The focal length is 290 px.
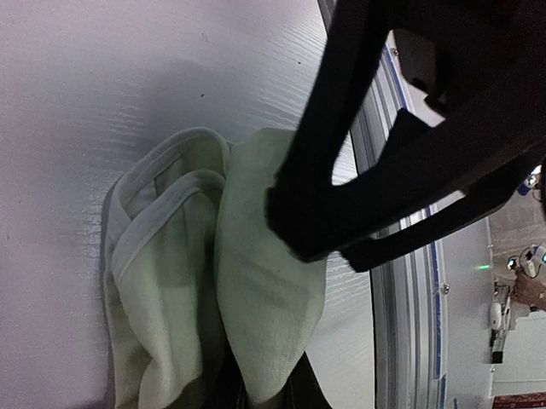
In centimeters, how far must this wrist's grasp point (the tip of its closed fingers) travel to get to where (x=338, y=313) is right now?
6.2

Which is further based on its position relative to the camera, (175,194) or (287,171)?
(175,194)

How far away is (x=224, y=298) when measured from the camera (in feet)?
0.253

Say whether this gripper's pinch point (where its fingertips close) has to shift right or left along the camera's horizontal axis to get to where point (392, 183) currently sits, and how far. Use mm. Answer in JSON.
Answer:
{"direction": "right", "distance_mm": 23}

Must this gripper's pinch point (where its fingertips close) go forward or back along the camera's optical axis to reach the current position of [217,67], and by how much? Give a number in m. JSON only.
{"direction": "forward", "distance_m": 0.029}

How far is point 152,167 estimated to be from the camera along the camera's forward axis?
9.1 centimetres

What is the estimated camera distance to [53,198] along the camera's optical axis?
0.071 m

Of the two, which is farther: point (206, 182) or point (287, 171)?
point (206, 182)

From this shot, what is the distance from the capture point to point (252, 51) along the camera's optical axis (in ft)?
0.460

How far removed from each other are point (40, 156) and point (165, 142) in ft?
0.142

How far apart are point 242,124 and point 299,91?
5.3 centimetres

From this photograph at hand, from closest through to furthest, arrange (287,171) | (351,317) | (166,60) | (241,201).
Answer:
(287,171)
(241,201)
(166,60)
(351,317)

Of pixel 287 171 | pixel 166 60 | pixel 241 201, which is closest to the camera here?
pixel 287 171

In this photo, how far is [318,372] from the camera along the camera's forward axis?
4.91 inches

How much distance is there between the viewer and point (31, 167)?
0.221 feet

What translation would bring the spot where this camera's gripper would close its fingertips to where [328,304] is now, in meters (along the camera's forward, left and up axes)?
(0.045, -0.033, 0.000)

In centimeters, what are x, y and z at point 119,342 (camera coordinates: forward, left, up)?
(7.3, 4.4, -4.3)

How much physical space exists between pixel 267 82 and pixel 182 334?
0.401ft

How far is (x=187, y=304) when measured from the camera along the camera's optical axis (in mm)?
81

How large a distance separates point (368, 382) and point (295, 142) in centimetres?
16.5

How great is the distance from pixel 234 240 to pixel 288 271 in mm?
17

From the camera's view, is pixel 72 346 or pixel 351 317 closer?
pixel 72 346

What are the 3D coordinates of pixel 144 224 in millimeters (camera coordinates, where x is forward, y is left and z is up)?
(81, 36, -7)

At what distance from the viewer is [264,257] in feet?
0.248

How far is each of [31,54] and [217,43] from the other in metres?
0.085

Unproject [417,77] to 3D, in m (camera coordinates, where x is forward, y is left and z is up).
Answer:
(0.093, -0.057, 0.046)

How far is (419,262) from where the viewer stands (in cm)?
19.5
